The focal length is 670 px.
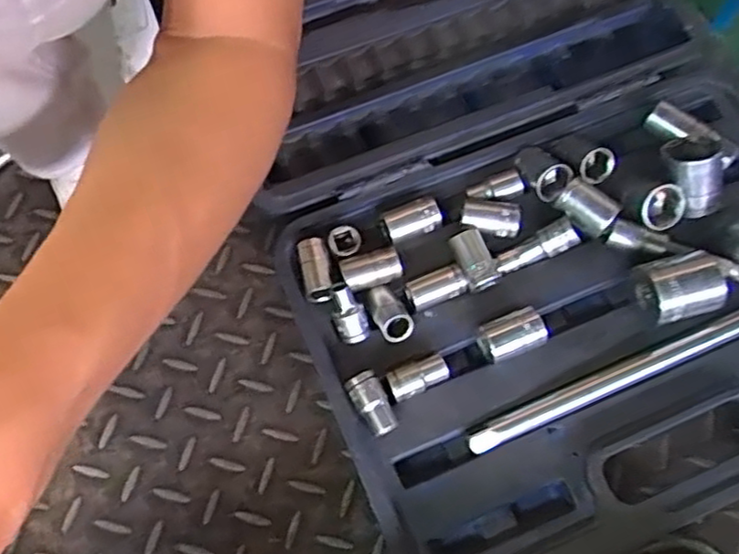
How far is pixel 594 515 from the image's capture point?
40.7cm

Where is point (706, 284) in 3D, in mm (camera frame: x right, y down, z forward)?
(207, 5, 415)

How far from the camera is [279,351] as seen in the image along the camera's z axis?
1.532 feet

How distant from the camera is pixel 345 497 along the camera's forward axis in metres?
0.438

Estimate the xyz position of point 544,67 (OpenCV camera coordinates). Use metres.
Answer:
(0.136, -0.163, 0.524)

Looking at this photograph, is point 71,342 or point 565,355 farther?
point 565,355

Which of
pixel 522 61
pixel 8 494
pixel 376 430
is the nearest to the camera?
pixel 8 494

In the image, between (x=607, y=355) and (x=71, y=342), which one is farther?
(x=607, y=355)

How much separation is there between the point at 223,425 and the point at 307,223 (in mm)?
148

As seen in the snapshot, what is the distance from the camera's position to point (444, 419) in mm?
426

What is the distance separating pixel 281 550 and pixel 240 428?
82mm

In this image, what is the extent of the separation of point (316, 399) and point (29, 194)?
26.7cm

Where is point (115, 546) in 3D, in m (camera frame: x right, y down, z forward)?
(-0.160, 0.169, 0.424)

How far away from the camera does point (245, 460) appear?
0.447 metres

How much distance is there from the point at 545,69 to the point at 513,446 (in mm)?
288

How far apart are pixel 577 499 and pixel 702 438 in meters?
0.099

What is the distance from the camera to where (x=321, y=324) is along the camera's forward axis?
17.56 inches

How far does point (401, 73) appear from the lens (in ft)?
1.745

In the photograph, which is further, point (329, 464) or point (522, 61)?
point (522, 61)

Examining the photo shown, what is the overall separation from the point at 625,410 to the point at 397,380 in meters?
0.145

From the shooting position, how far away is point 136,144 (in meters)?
0.270

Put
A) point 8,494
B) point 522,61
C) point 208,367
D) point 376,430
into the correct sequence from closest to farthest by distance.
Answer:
1. point 8,494
2. point 376,430
3. point 208,367
4. point 522,61

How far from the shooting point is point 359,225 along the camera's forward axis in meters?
0.460
